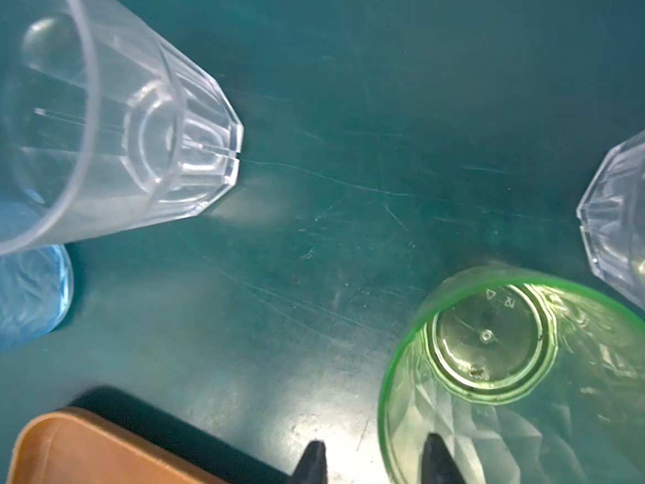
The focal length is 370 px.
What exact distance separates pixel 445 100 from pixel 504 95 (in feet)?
0.08

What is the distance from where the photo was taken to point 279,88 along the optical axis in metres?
0.18

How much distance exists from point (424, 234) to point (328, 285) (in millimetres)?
50

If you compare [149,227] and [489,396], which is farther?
[149,227]

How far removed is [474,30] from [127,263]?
0.648 ft

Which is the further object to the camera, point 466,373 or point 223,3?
point 223,3

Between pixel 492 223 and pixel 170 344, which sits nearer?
pixel 492 223

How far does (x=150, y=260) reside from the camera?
0.20 m

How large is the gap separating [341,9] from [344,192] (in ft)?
0.24

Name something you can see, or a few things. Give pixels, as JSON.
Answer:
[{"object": "small green glass", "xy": [539, 428]}]

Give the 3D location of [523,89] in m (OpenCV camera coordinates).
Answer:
(0.083, -0.058, 0.145)

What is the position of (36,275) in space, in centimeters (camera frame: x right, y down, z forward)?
(-13.8, 1.5, 20.0)

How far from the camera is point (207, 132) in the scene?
0.500 feet

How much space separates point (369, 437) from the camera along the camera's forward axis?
177 mm

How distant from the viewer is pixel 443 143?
0.512 ft

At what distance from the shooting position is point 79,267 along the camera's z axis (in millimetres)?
219

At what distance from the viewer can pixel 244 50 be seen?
18.0 centimetres

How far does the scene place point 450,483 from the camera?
0.242 ft
